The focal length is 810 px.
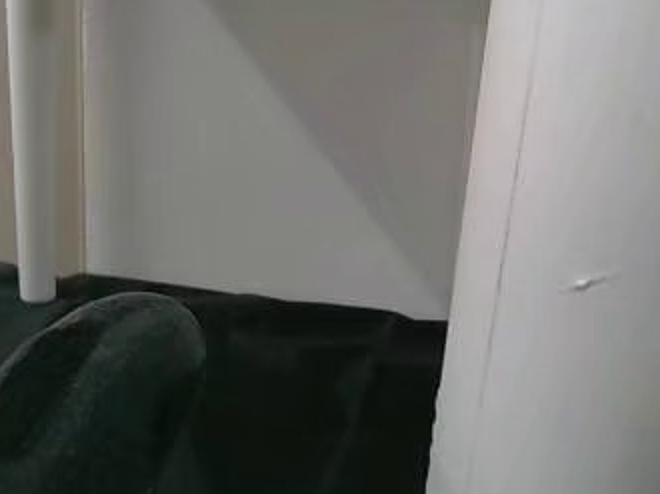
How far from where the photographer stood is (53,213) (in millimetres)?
626

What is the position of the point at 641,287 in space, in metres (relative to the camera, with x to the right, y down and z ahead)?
(0.028, 0.004, 0.072)

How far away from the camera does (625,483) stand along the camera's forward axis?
7.8 cm

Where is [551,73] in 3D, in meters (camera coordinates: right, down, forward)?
(0.020, -0.016, 0.071)

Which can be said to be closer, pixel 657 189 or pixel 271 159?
pixel 657 189

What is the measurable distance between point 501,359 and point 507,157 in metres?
0.02

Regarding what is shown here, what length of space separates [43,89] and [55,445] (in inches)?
22.86

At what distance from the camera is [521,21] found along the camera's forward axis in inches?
2.86

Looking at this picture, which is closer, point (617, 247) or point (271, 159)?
point (617, 247)

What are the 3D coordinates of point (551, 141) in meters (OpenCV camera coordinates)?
(0.020, -0.010, 0.072)

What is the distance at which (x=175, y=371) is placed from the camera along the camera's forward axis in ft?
0.30

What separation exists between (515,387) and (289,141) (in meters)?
0.56

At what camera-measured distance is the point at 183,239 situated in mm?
659

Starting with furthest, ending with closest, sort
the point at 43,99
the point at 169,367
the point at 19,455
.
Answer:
the point at 43,99 → the point at 169,367 → the point at 19,455

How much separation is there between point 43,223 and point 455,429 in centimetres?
58.3

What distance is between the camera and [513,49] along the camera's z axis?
0.07 m

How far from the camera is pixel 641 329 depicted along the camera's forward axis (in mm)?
73

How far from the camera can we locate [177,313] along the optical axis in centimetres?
9.5

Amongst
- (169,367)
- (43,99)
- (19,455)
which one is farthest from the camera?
(43,99)

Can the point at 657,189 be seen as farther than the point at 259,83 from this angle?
No

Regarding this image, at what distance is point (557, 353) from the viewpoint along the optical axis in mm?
76
